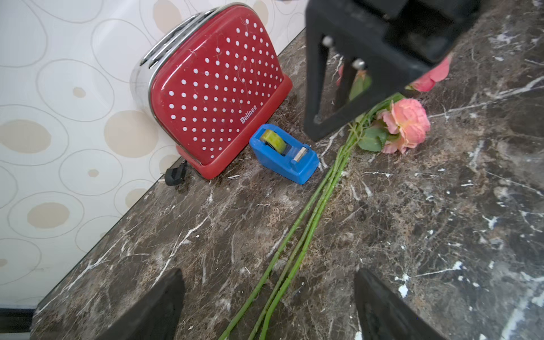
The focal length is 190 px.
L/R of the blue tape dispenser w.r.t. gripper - Right.
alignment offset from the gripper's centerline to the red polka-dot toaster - Left 9.5 centimeters / up 6.5 centimeters.
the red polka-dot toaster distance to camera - 30.4 centimeters.
